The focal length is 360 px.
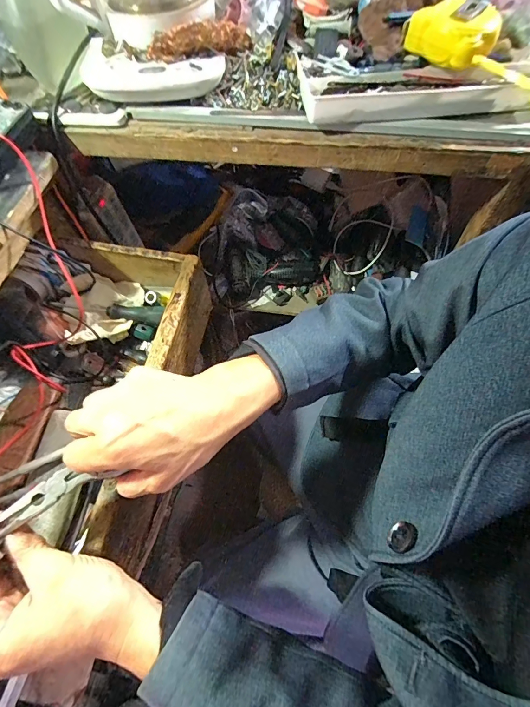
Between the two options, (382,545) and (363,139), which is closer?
(382,545)

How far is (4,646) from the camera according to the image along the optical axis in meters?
0.227

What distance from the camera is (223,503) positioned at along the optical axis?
588 mm

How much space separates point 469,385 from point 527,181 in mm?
314

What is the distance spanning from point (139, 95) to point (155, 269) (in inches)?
7.80

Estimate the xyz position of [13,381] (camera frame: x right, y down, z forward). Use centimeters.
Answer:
(-32.8, 3.5, 46.4)

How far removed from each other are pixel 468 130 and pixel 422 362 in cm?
25.5

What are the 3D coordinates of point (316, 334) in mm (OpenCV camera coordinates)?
(49, -18, 338)

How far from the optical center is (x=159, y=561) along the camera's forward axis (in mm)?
522

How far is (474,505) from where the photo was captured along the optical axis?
211 mm

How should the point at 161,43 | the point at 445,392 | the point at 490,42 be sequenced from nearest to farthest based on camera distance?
the point at 445,392, the point at 490,42, the point at 161,43

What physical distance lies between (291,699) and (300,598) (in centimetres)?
21.4

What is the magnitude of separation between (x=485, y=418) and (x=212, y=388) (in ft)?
0.628

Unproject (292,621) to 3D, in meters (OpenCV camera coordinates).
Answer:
(0.034, 0.340, 0.468)

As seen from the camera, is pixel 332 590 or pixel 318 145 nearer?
pixel 318 145

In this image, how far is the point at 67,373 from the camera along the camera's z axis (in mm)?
491

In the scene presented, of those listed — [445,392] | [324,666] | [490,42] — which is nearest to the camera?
[445,392]

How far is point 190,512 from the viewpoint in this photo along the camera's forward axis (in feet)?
1.877

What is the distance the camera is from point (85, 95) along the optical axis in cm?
43.1

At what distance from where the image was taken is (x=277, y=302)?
761 mm

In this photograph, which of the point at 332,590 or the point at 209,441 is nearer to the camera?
the point at 209,441

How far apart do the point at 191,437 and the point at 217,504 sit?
0.359 metres

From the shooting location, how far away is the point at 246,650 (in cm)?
27.8
